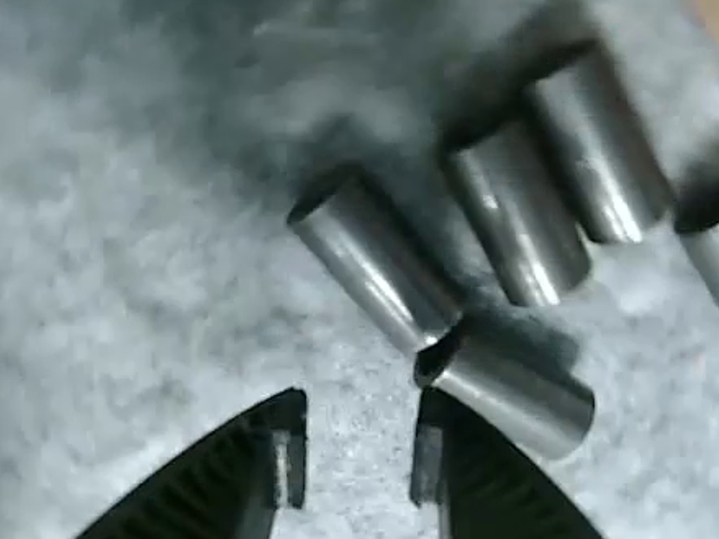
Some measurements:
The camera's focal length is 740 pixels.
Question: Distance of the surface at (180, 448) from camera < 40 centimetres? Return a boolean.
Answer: True

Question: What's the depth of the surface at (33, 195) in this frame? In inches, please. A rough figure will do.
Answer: 5 inches.

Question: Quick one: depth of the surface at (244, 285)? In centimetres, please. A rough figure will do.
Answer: 15 centimetres.

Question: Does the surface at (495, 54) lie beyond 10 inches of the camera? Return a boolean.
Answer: False

